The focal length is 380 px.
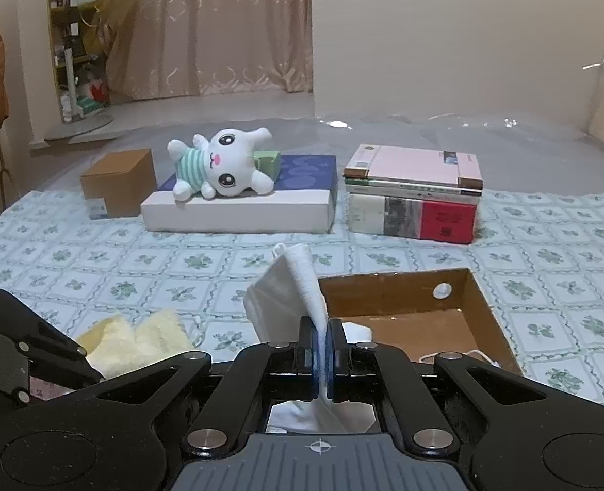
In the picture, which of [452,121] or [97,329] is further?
[452,121]

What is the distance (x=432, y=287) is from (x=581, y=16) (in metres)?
1.50

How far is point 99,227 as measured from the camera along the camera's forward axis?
2.375 ft

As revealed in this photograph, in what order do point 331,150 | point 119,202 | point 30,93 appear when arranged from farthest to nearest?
point 30,93 > point 331,150 > point 119,202

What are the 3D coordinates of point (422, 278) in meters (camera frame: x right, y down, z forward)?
(0.145, 0.041, 0.449)

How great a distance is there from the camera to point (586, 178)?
860 millimetres

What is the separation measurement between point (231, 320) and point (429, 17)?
129.2 cm

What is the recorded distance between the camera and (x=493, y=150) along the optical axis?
1.04m

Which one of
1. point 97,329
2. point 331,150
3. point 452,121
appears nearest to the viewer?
point 97,329

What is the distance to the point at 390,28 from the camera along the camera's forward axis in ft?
4.03

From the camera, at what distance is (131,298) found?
531 mm

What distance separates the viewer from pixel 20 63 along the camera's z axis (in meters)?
1.35

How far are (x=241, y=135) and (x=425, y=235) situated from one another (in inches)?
14.31

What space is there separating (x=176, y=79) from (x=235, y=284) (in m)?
1.98

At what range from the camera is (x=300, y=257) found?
13.9 cm

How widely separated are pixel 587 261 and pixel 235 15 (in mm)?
2077

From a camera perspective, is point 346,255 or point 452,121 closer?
point 346,255

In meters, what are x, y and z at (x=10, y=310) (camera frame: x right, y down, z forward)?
(-0.189, 0.043, 0.195)

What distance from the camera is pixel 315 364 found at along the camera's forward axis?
0.331 ft

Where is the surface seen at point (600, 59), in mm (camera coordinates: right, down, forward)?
(1246, -778, 1118)

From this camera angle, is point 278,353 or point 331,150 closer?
point 278,353

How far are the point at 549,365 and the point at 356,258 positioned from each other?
0.33 metres

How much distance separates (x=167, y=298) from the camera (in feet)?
1.75
